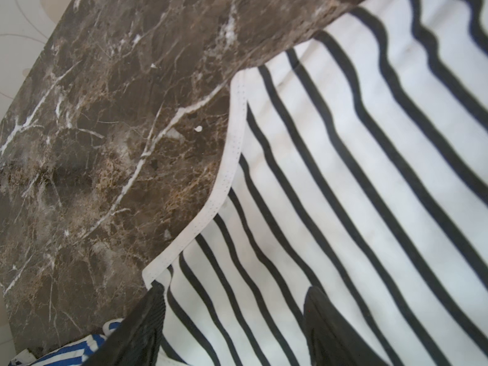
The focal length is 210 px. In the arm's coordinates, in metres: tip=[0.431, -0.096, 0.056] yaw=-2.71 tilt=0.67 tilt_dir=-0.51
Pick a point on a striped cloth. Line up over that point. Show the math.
Striped cloth: at (371, 198)
Going straight down, the gripper lands at: (263, 266)
Error right in the image ~ 0.061 m
Error up in the image ~ 0.041 m
Image right, in the arm's axes = (cos(yaw), sin(yaw)) = (cos(-2.71), sin(-2.71)) = (-0.908, -0.418)
Image up, in the arm's axes = (-sin(yaw), cos(yaw)) = (0.418, -0.908)
Move = error right * image right + error up * image up = 0.061 * (-0.908, -0.418) + 0.041 * (0.418, -0.908) = (-0.038, -0.063) m
Target = tip + move = (0.431, -0.096) + (-0.038, -0.063) = (0.393, -0.159) m
Distance to move = sqrt((-0.038)**2 + (-0.063)**2) = 0.074 m
Already lined up (within 0.02 m)? 0.074 >= 0.02, so no
